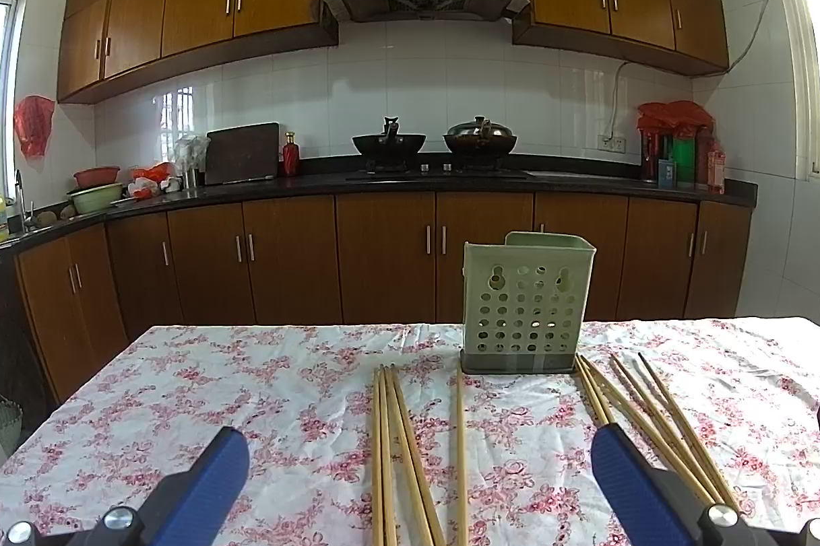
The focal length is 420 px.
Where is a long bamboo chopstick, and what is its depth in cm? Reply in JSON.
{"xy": [407, 425], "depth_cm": 35.4}
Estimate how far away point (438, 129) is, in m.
1.92
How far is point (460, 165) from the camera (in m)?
1.71
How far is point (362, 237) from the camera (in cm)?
154.4
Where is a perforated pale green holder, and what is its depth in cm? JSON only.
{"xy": [527, 285], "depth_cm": 40.5}
